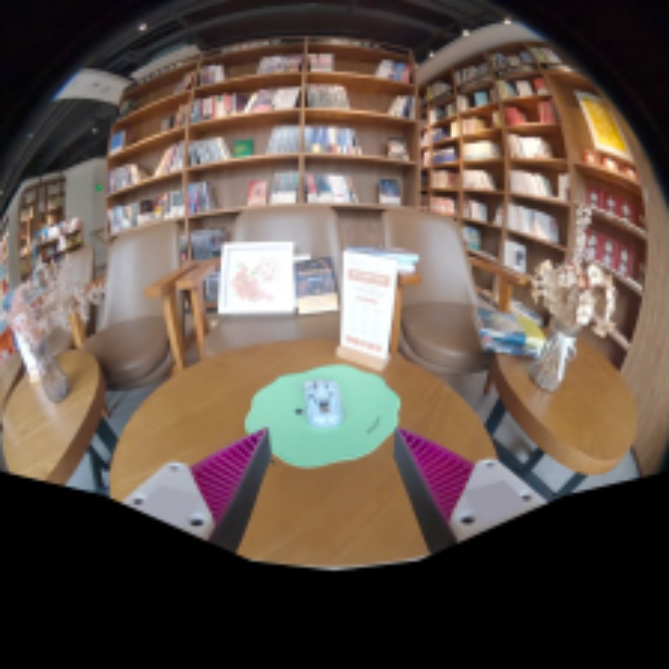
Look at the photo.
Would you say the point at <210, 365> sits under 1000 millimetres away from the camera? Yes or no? yes
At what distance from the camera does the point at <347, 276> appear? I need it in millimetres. about 478 millimetres
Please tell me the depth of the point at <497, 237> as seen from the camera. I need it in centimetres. about 239.5 centimetres
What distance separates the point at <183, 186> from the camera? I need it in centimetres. about 144.4 centimetres
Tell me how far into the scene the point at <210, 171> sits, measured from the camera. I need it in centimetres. about 163.5 centimetres
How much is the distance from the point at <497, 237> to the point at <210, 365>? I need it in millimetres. about 3055 millimetres
